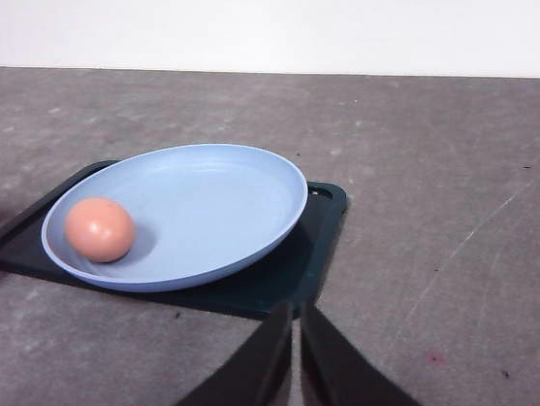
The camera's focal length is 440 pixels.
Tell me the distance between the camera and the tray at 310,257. 31.4cm
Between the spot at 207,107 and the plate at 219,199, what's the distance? 26.5cm
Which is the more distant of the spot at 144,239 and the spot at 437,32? the spot at 437,32
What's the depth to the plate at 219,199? 38.7cm
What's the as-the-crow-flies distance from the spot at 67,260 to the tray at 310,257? 16.7cm
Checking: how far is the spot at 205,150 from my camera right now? 42.9cm
